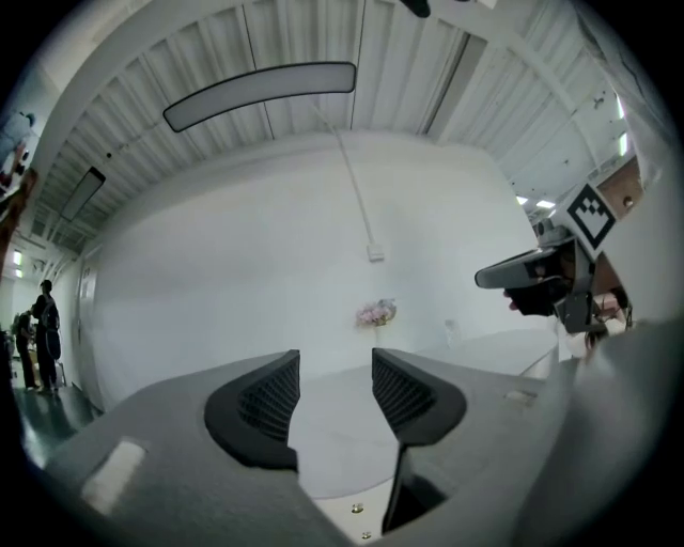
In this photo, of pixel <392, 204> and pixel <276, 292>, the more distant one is pixel <392, 204>.
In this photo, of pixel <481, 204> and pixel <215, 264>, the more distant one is pixel <481, 204>.
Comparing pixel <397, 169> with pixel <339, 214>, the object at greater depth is pixel <397, 169>.
